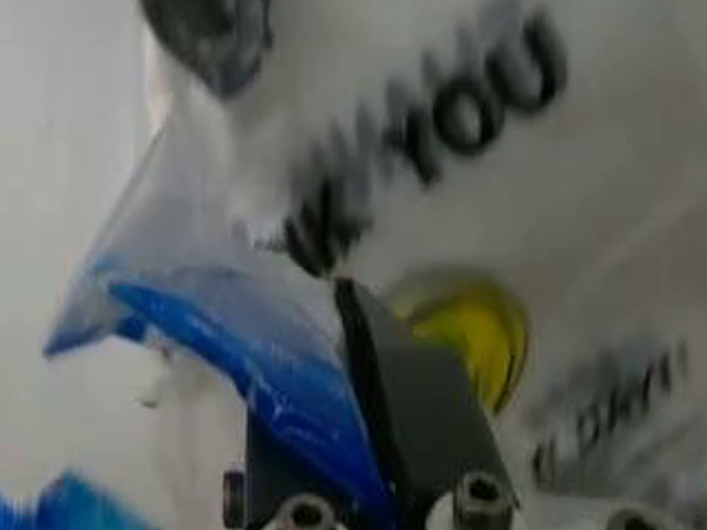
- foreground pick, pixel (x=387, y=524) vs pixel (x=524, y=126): Pixel (x=387, y=524)
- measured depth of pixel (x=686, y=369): 36.2 centimetres
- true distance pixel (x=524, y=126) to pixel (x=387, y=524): 25.0 centimetres
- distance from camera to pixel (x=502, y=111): 33.0 centimetres
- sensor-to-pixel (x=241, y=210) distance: 35.4 centimetres
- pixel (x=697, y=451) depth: 37.0 centimetres
